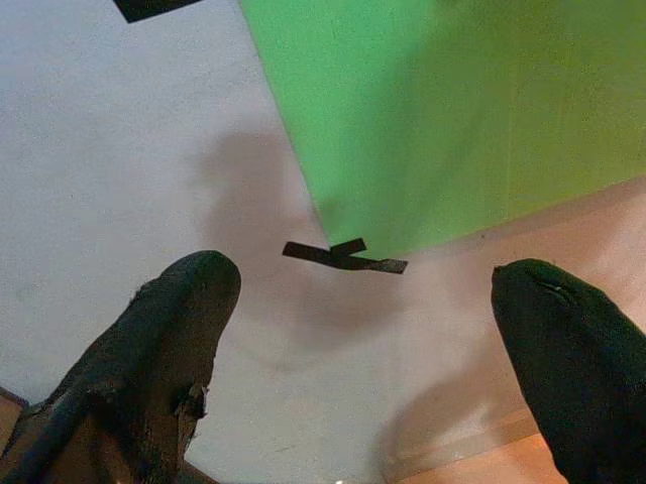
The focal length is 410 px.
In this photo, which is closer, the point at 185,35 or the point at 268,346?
the point at 185,35

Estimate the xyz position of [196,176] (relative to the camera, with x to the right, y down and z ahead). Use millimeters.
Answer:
(-97, -51, 302)

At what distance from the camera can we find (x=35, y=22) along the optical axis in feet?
0.728

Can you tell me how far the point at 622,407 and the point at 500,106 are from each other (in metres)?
0.300

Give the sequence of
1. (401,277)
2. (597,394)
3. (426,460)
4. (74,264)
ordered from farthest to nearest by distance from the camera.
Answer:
(426,460) > (401,277) > (74,264) > (597,394)

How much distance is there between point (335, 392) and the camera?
54.8 cm

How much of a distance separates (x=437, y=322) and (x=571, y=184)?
0.208 metres

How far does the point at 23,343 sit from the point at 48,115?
234 millimetres

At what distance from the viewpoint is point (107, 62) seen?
0.241 metres

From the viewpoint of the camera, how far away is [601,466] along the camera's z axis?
65 millimetres

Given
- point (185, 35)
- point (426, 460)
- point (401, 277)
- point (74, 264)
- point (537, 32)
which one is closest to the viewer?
point (185, 35)

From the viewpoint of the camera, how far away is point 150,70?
249mm

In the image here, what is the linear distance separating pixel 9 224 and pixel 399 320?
373 millimetres

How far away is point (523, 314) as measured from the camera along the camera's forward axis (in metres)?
0.087

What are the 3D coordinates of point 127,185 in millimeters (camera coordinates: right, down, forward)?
(-145, -44, 296)

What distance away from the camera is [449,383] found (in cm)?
60.7

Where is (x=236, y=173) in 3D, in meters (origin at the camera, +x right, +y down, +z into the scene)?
(-0.068, -0.054, 0.308)

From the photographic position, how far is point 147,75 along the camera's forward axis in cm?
25.1

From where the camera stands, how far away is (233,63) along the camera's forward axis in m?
0.256

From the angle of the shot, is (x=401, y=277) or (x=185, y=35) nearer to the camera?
(x=185, y=35)

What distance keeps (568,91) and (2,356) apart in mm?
543

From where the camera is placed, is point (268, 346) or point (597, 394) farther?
point (268, 346)

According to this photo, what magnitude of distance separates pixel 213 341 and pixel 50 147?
254 mm
